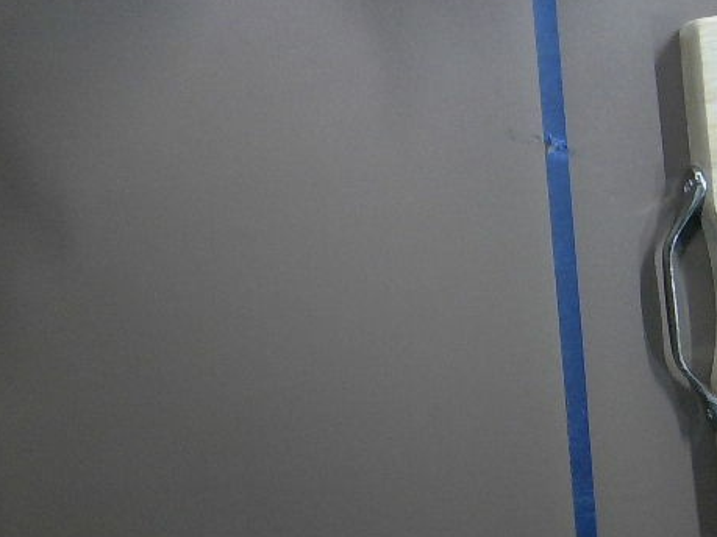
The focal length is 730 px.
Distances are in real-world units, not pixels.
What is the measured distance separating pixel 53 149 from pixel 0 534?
187mm

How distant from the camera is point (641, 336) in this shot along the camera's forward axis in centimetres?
33.2

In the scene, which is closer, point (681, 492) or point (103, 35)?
point (103, 35)

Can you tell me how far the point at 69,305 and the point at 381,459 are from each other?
162 millimetres

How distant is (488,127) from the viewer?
0.32m

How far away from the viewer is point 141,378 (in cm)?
34.0

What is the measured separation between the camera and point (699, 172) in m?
0.31

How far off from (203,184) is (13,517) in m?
0.18

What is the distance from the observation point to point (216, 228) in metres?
0.33

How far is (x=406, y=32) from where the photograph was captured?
31.5cm

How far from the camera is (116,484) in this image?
34.7 centimetres

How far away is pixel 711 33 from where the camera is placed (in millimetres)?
301

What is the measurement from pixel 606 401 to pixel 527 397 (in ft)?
0.12

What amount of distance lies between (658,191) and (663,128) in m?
0.03

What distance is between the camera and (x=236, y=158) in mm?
325

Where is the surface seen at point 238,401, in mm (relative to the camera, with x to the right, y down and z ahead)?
(-56, 62, 340)

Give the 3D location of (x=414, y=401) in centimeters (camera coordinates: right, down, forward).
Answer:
(2.6, 6.1, 33.9)

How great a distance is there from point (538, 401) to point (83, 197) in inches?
8.97

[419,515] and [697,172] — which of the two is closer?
[697,172]

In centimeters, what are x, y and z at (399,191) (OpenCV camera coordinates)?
(1.8, -3.5, 32.5)

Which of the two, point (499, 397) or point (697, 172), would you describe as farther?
point (499, 397)
